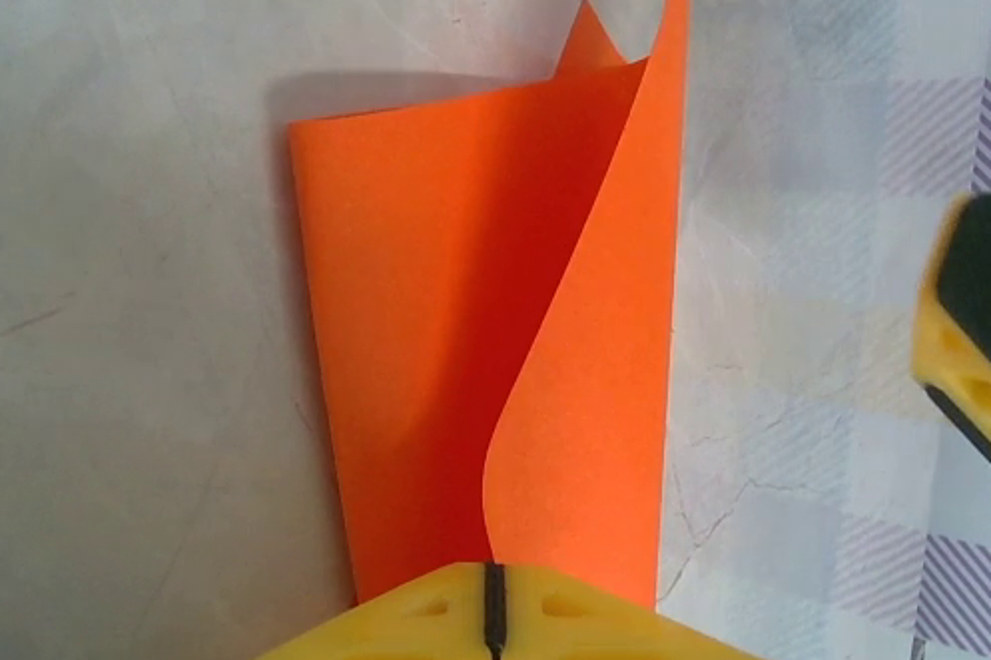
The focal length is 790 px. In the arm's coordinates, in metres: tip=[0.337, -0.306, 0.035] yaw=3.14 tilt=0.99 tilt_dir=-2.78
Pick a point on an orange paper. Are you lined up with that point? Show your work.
Orange paper: at (491, 232)
Spot straight below the gripper: (400, 574)
Offset right in the picture: about 0.010 m
Offset up in the picture: about 0.044 m
Picture right, in the arm's axes = (cos(yaw), sin(yaw)) = (cos(3.14), sin(3.14)) = (-1.000, 0.002)
Picture up, in the arm's axes = (-sin(yaw), cos(yaw)) = (-0.002, -1.000)
Move = offset right * picture right + offset up * picture up = 0.010 * (-1.000, 0.002) + 0.044 * (-0.002, -1.000) = (-0.010, -0.044) m
New position = tip + move = (0.337, -0.306) + (-0.010, -0.044) = (0.327, -0.350) m
Distance to move = sqrt((-0.010)^2 + (-0.044)^2) = 0.045 m
Lined up (within 0.02 m)? 0.045 >= 0.02, so no
